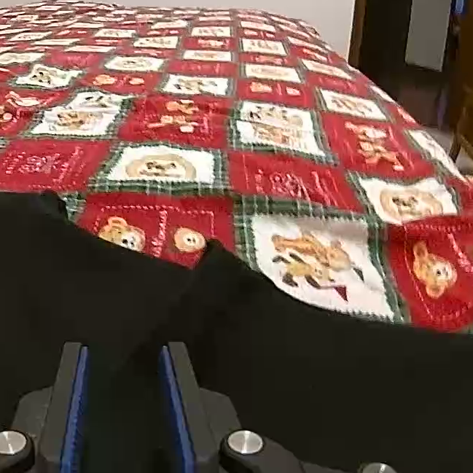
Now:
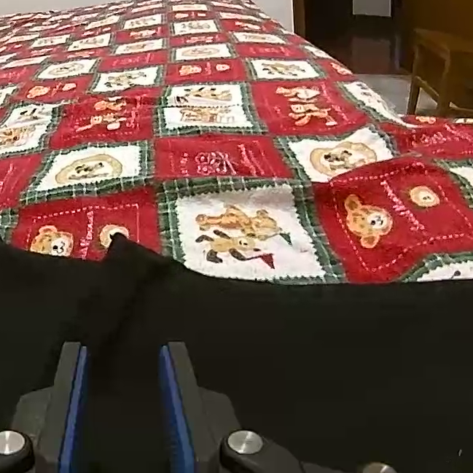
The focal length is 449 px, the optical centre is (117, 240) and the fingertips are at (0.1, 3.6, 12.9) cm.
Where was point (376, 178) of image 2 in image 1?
[444, 230]
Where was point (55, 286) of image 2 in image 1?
[132, 282]
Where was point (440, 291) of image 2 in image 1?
out of view
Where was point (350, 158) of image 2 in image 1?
[416, 205]
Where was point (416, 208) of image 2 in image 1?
out of view
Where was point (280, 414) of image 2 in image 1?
[331, 436]
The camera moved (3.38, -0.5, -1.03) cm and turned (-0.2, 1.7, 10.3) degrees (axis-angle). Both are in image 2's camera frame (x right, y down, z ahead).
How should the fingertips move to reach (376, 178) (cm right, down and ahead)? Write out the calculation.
Same point in image 1: (444, 230)
Lens distortion: too large to triangulate
Estimated depth ≈ 24.4 cm
Right of the camera ≈ 16.1 cm
Down from the camera ≈ -3.9 cm
Offset = (right, down, depth) − fingertips = (16.1, -3.9, 24.4) − (0.1, 3.6, 12.9) = (16.0, -7.5, 11.5) cm
Between the fingers? no
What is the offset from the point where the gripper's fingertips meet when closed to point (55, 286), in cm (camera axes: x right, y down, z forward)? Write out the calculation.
Same point in image 1: (132, 282)
Lens distortion: small
With the camera's turn undone = (132, 282) rotated by (0.2, -1.7, -10.3) degrees = (126, 278)
Parallax in x = 126 − 55 = 71 px
Pixels from centre = 126 − 117 = 9 px
Depth = (focal length × move right − pixels from centre × move ahead) / parallax = (449 × 3.38 − 9 × (-1.03)) / 71 = (1517.62 − (-9.27)) / 71 = 1526.89 / 71 = 21.5 cm
Right of the camera = (x − centre x) × depth / focal length = (55 − 117) × 21.5 / 449 = -3.0 cm
Down from the camera = (y − centre y) × depth / focal length = (286 − 240) × 21.5 / 449 = 2.2 cm
Offset = (right, down, depth) − fingertips = (-3.0, 2.2, 21.5) − (0.1, 3.6, 12.9) = (-3.1, -1.4, 8.6) cm
Between the fingers? no
